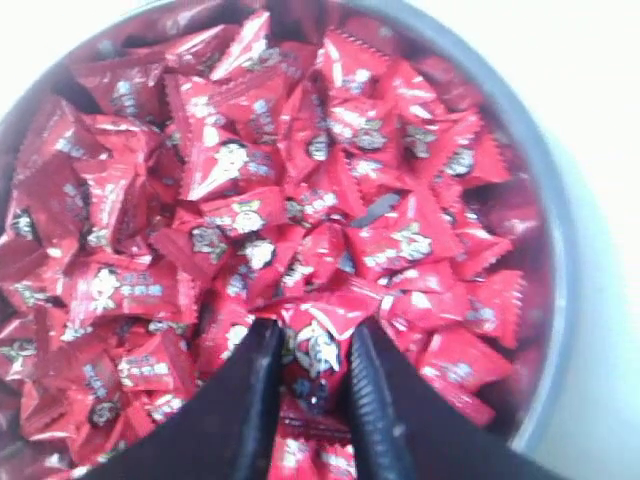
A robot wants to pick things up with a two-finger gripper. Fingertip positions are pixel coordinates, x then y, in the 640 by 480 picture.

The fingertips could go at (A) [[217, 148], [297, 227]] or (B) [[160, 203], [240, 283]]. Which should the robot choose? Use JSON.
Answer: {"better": "B", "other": "slips"}

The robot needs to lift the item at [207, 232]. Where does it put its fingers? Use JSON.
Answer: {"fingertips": [[192, 178], [222, 311]]}

